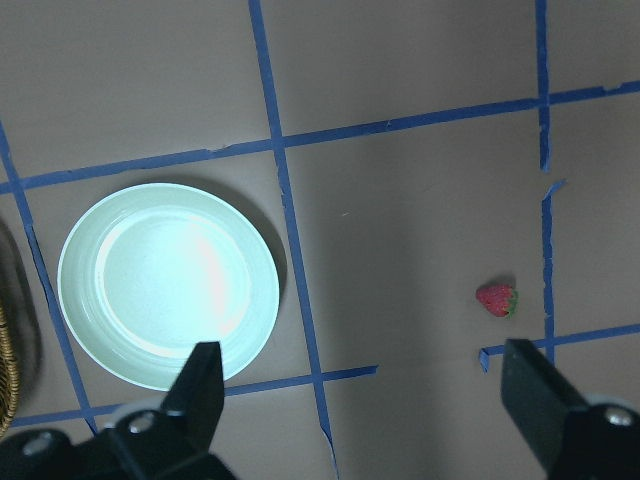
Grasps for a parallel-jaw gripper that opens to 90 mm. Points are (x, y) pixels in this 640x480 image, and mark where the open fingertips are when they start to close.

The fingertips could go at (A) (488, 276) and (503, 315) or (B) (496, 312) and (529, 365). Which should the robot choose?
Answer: A

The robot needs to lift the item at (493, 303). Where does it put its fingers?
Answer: [[478, 322], [513, 267]]

